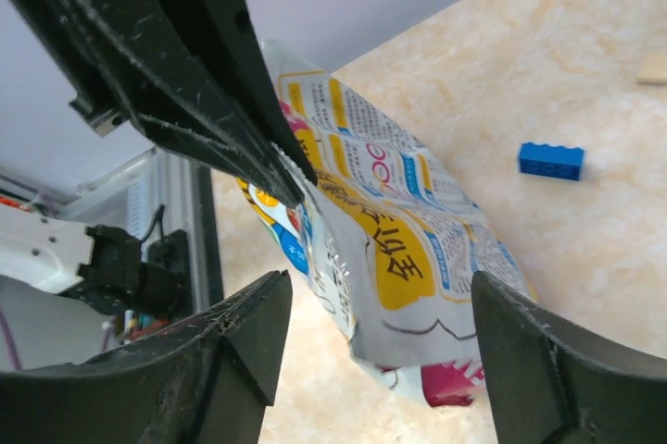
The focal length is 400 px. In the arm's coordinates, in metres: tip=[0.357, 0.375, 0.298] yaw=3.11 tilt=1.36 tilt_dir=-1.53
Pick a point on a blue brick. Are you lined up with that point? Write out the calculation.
Blue brick: pixel (546, 161)
Going straight down, the gripper lands at: (403, 303)
Error right in the picture ≈ 0.095 m
Error up in the picture ≈ 0.196 m
Picture right, in the arm's axes = (cos(yaw), sin(yaw)) = (cos(3.11), sin(3.11)) = (-1.000, 0.032)
Picture up, in the arm's axes = (-sin(yaw), cos(yaw)) = (-0.032, -1.000)
Move = error right * picture right + error up * picture up = 0.095 * (-1.000, 0.032) + 0.196 * (-0.032, -1.000) = (-0.101, -0.193) m
New position = tip + move = (0.357, 0.375) + (-0.101, -0.193) = (0.256, 0.182) m
Distance to move = sqrt((-0.101)^2 + (-0.193)^2) = 0.218 m
Lined up (within 0.02 m)? 0.218 >= 0.02, so no
